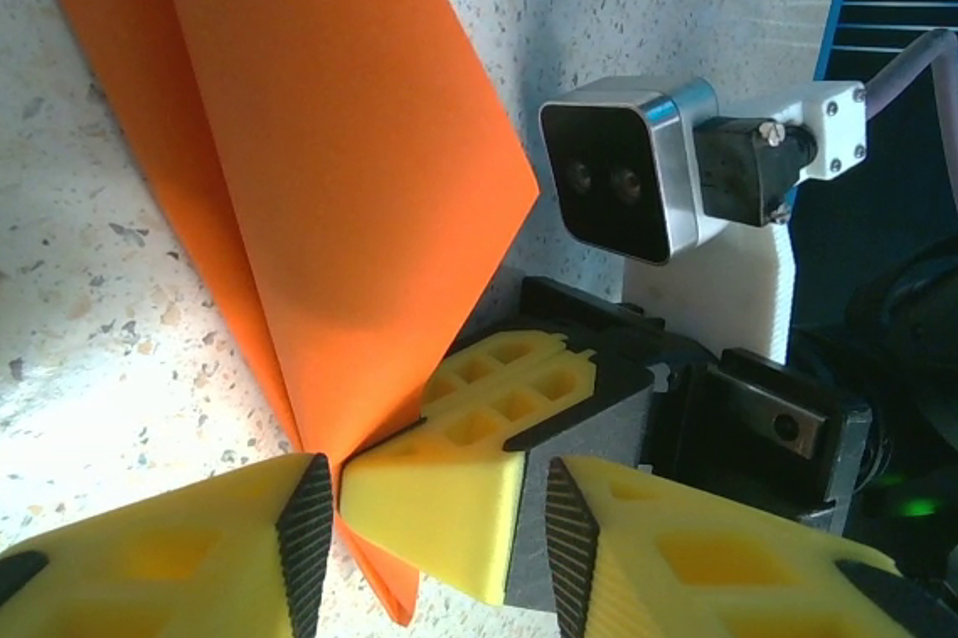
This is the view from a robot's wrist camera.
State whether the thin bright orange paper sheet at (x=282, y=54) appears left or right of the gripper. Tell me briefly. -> Pretty sure it's left.
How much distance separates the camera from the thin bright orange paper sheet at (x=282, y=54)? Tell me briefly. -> Roughly 0.101 meters.
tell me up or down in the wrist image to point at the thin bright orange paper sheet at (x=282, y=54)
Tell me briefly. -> That's a move up.
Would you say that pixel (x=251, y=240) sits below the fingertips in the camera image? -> No.
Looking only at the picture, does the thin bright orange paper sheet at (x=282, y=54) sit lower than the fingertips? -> No.
